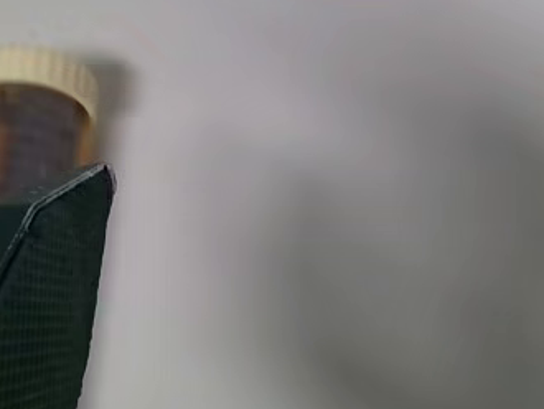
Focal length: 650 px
Q: Check: the surface at (x=75, y=226) nearer than 2 inches to camera? Yes or no?
A: no
Q: Check: the brown tube near (x=28, y=136) nearer than 4 inches to camera? Yes or no?
A: no
Q: Check: the surface at (x=370, y=155) nearer than 9.1 inches to camera? Yes or no?
A: yes
